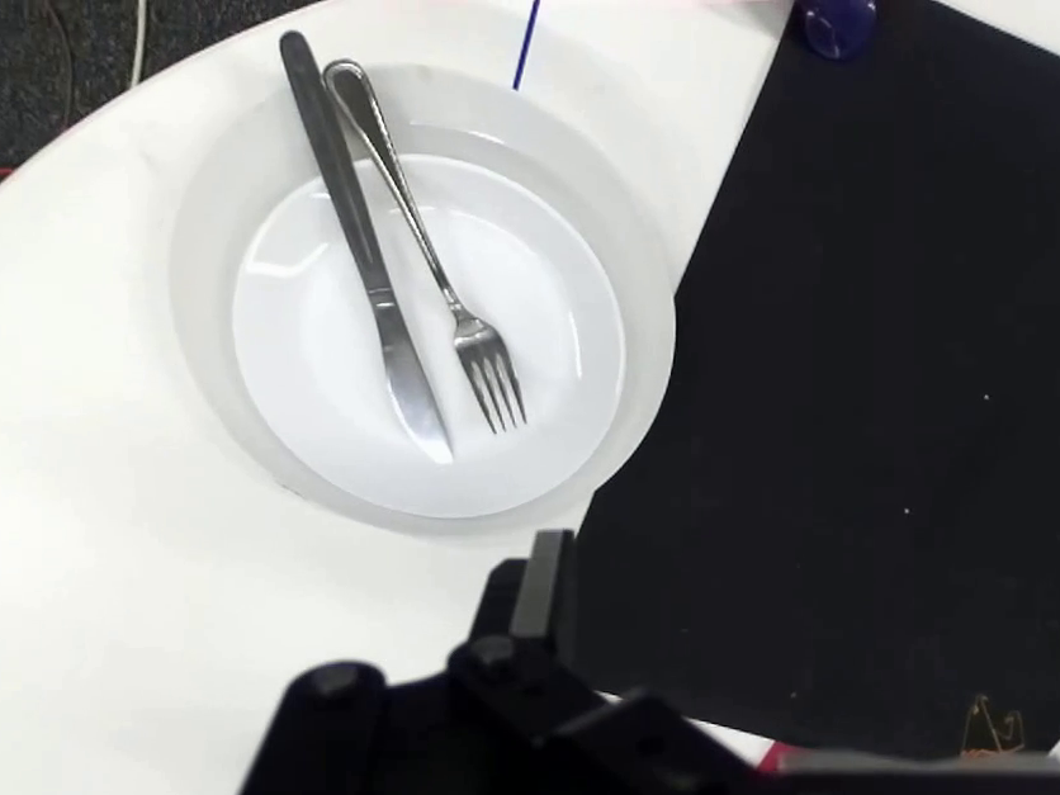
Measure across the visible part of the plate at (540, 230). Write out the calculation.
True span: about 23.4 cm
Edge pixels: (173, 299), (671, 299)
Span in pixels = 671 - 173 = 498 px
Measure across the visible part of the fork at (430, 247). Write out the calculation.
True span: about 18.4 cm
Edge pixels: (340, 59), (515, 424)
Span in pixels = sqrt((515 - 340)^2 + (424 - 59)^2) = 405 px
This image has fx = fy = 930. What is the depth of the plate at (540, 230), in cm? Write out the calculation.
Distance = focal length * true span / span in pixels = 930 * 23.4 / 498 = 43.7 cm
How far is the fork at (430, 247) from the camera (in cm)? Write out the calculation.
Distance = focal length * true span / span in pixels = 930 * 18.4 / 405 = 42.3 cm
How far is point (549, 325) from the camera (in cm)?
45.4
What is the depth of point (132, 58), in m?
1.085
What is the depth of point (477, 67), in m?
0.393
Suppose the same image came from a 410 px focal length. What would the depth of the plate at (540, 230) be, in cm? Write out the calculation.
Distance = focal length * true span / span in pixels = 410 * 23.4 / 498 = 19.3 cm
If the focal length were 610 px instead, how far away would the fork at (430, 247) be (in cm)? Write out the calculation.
Distance = focal length * true span / span in pixels = 610 * 18.4 / 405 = 27.7 cm
